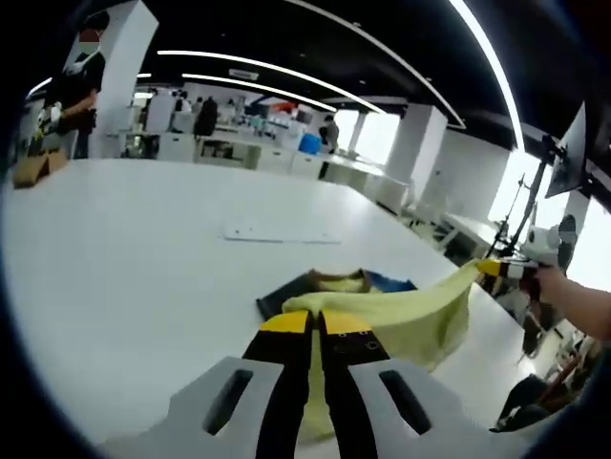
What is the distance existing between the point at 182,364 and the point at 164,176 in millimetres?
657

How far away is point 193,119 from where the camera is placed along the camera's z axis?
5.376 feet

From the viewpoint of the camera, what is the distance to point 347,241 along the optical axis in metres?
0.536

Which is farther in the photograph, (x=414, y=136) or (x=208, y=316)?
(x=414, y=136)

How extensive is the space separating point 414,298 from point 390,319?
2.06 inches

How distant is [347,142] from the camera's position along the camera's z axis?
228.78 inches

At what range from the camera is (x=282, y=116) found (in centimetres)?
551.3

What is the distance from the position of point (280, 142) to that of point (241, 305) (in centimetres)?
235.2

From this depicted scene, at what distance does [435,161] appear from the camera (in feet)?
13.353

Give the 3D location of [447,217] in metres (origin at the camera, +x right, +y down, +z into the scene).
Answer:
(1.526, -0.080, 1.964)

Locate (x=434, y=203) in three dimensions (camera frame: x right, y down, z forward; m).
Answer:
(2.977, -0.525, 4.350)

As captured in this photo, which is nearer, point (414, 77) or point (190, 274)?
point (190, 274)

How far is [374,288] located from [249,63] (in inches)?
234.25

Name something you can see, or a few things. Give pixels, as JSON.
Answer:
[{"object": "white table", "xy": [124, 249]}, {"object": "tripod", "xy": [526, 216]}]

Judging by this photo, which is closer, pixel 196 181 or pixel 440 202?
pixel 196 181

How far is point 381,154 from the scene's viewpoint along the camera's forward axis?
4.951 m

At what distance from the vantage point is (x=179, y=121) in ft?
5.232

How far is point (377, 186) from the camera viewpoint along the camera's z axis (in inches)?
124.32
